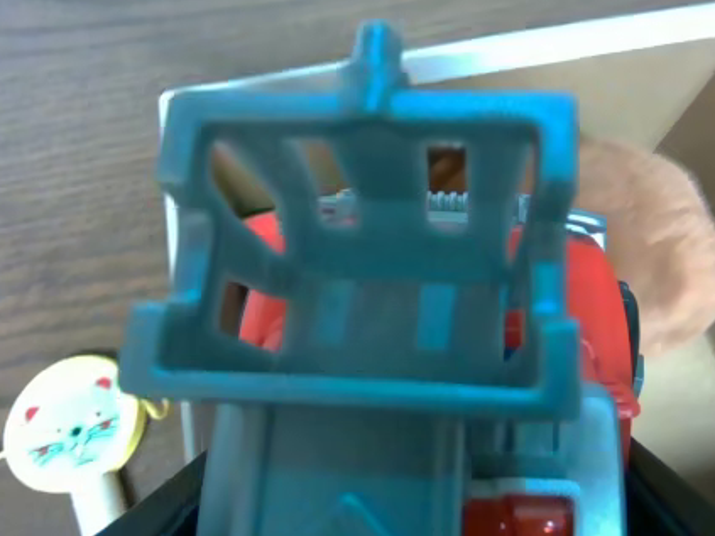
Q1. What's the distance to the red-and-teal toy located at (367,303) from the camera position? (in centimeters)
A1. 7.3 centimeters

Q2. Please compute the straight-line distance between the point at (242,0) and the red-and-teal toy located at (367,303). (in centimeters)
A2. 27.8 centimeters

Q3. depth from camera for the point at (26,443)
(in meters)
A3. 0.221 meters

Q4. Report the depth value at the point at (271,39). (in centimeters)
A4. 29.0 centimeters

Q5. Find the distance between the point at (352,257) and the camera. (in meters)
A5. 0.073 meters

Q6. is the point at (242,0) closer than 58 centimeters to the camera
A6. yes

